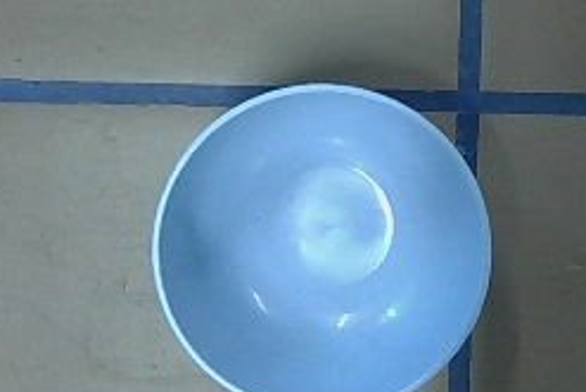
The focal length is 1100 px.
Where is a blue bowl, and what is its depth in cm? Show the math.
Pixel: (321, 250)
Opposite edges: (155, 250), (489, 250)
Apparent size = 489 - 155 = 334 px
Physical size ~ 13.6 cm
Distance from the camera = focal length * physical size / apparent size = 1100 * 13.6 / 334 = 44.8 cm
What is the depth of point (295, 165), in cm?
48.6
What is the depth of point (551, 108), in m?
0.492
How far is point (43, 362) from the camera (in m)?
0.503
